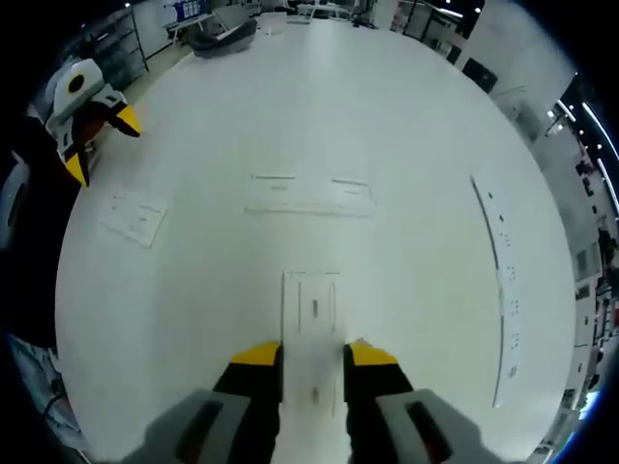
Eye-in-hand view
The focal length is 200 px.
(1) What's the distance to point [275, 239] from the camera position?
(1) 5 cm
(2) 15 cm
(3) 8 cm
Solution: 2
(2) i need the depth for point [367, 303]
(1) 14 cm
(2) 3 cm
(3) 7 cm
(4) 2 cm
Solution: 1
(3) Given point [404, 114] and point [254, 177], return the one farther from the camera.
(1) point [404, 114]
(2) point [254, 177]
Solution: 1
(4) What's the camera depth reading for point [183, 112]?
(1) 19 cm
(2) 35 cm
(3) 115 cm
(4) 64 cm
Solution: 1
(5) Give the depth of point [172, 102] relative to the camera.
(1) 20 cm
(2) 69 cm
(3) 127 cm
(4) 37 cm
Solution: 1
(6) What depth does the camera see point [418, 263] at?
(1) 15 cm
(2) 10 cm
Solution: 1
